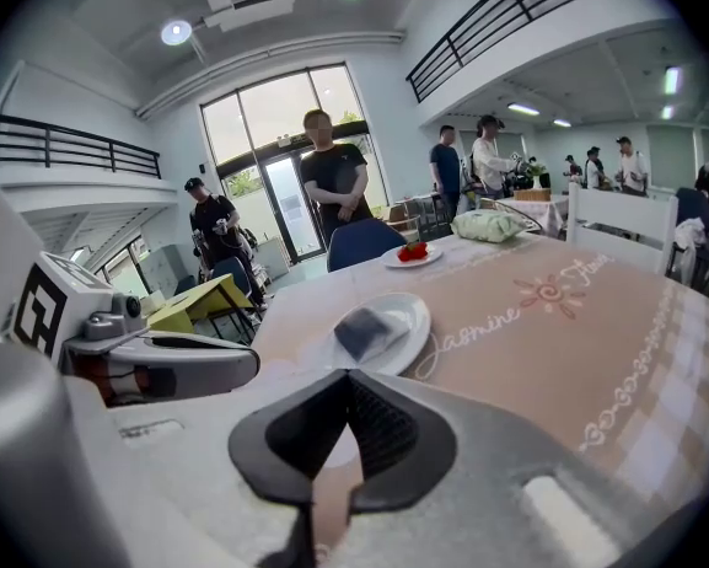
The spot at column 354, row 237 sits 906 mm from the camera.
Seen from the camera, the spot at column 338, row 258 lies at a depth of 869 mm.
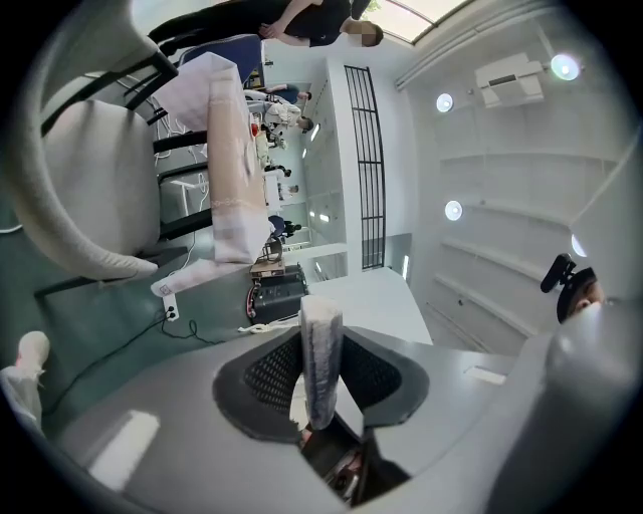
The spot at column 186, row 293 sits 905 mm from the camera.
Seen from the camera, the spot at column 221, row 126 lies at a depth of 305 mm.
